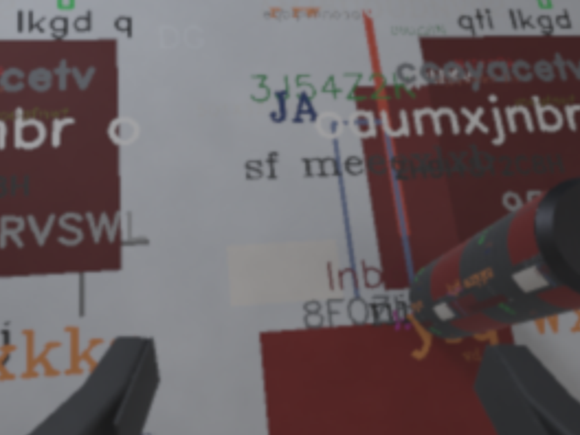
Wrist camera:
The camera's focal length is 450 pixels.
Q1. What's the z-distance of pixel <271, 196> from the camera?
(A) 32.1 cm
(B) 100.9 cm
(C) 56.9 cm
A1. A

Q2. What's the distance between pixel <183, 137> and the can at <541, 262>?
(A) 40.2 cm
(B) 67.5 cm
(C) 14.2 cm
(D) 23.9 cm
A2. D

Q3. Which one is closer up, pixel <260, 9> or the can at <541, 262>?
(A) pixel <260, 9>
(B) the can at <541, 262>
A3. B

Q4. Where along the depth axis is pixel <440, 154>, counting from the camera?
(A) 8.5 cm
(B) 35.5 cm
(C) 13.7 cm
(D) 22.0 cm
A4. B

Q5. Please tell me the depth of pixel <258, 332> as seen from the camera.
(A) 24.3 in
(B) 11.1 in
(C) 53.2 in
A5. B

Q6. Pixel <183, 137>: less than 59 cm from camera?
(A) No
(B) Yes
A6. B

